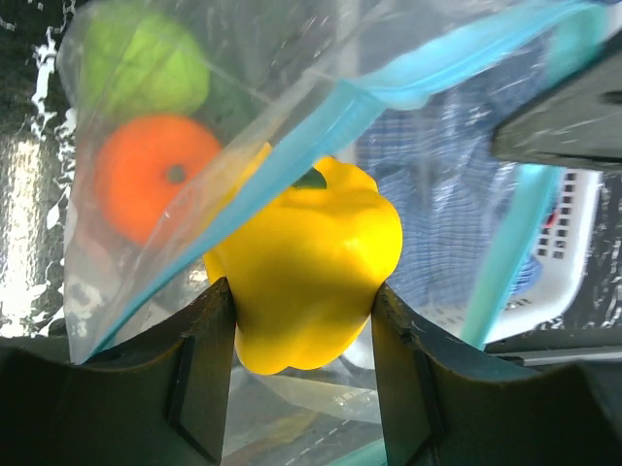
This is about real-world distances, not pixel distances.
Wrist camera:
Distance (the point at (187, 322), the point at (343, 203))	0.06 meters.
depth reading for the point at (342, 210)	0.12 meters.
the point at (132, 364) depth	0.07 meters.
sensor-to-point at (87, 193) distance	0.25 meters.
